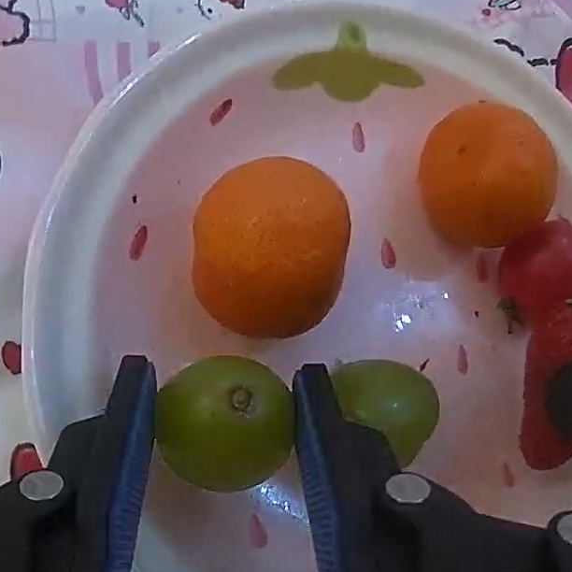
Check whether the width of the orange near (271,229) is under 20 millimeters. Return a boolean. false
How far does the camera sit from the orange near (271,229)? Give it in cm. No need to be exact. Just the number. 12
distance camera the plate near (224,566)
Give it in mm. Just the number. 123
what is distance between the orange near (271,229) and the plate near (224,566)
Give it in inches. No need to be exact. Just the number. 3
